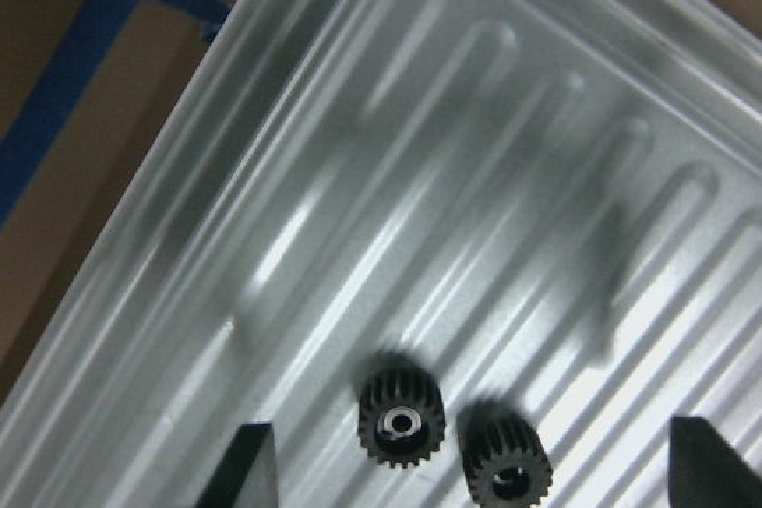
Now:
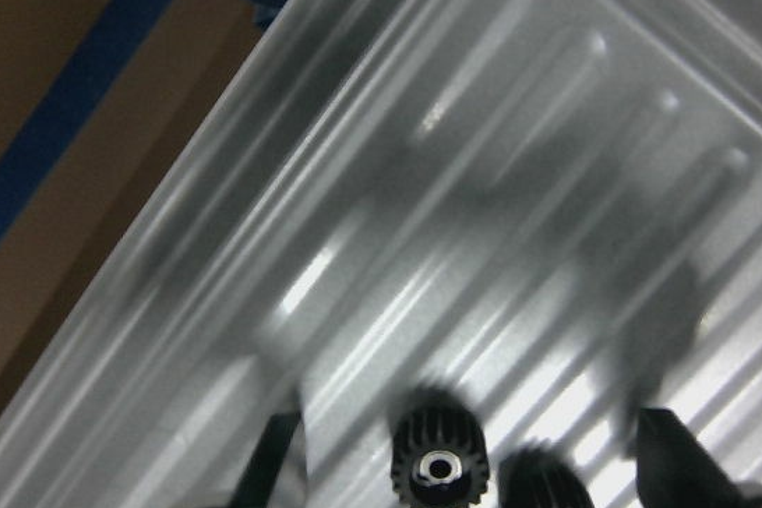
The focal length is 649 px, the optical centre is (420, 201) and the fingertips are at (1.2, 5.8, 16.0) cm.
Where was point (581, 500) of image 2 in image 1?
[529, 440]
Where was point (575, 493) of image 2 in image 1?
[524, 435]
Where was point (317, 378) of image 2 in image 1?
[286, 353]
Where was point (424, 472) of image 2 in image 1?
[388, 427]
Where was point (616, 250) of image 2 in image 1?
[543, 215]
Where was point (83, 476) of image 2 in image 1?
[80, 461]
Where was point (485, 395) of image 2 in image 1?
[438, 355]
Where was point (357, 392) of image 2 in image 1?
[323, 362]
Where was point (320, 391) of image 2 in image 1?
[290, 365]
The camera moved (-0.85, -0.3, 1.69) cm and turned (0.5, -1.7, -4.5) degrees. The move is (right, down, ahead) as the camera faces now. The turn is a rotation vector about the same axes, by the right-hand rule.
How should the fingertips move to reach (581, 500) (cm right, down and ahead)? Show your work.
Same point in image 1: (529, 440)
Lens distortion: small
With the camera's turn undone = (529, 440) rotated by (-0.5, 1.7, 4.5) degrees = (530, 456)
Shift in x = 530 - 581 = -51 px
Pixels from centre = 530 - 420 = 110 px
Depth = (focal length * move right - pixels from centre * move ahead) / shift = (649 * (-0.85) - 110 * 1.69) / (-51) = (-551.65 - 185.9) / (-51) = -737.55 / (-51) = 14.5 cm
Right of the camera = (x - centre x) * depth / focal length = (581 - 420) * 14.5 / 649 = 3.6 cm
Down from the camera = (y - centre y) * depth / focal length = (500 - 201) * 14.5 / 649 = 6.7 cm
Offset = (right, down, depth) - fingertips = (3.6, 6.7, 14.5) - (1.2, 5.8, 16.0) = (2.4, 0.9, -1.5) cm
Is that point where the fingertips would close? maybe
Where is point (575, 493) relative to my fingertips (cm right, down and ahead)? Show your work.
Same point in image 1: (524, 435)
Lens distortion: small
With the camera's turn undone = (524, 435) rotated by (-0.5, 1.7, 4.5) degrees = (525, 451)
Shift in x = 525 - 575 = -50 px
Pixels from centre = 525 - 420 = 105 px
Depth = (focal length * move right - pixels from centre * move ahead) / shift = (649 * (-0.85) - 105 * 1.69) / (-50) = (-551.65 - 177.45) / (-50) = -729.1 / (-50) = 14.6 cm
Right of the camera = (x - centre x) * depth / focal length = (575 - 420) * 14.6 / 649 = 3.5 cm
Down from the camera = (y - centre y) * depth / focal length = (493 - 201) * 14.6 / 649 = 6.6 cm
Offset = (right, down, depth) - fingertips = (3.5, 6.6, 14.6) - (1.2, 5.8, 16.0) = (2.3, 0.8, -1.4) cm
Is that point where the fingertips would close? maybe
